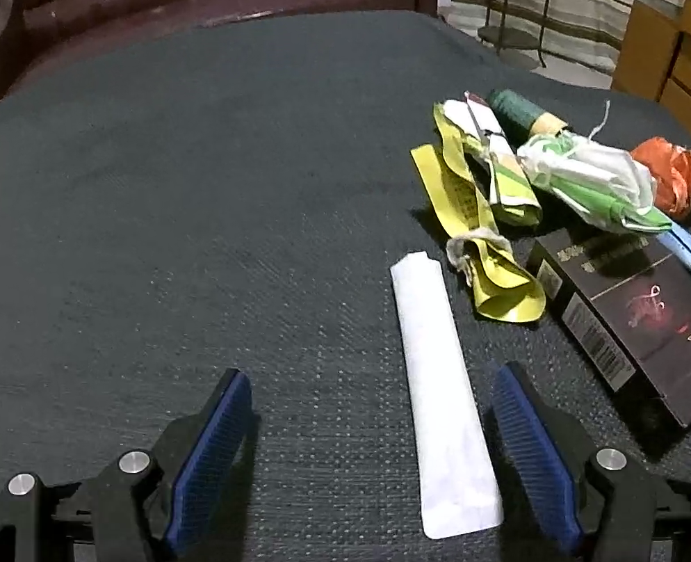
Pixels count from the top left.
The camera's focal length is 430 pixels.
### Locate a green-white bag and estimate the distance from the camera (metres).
588,176, 0.119 m

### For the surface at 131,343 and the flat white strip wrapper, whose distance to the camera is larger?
Between the surface at 131,343 and the flat white strip wrapper, the one lying at greater depth is the surface at 131,343.

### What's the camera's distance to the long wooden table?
I don't see any long wooden table in this image.

